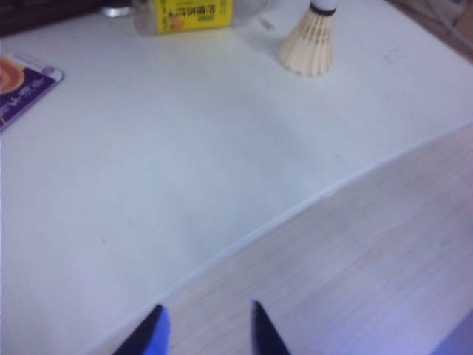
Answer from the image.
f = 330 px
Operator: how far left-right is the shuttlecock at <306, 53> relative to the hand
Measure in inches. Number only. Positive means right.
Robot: 2.9
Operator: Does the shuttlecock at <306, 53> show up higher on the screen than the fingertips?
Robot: yes
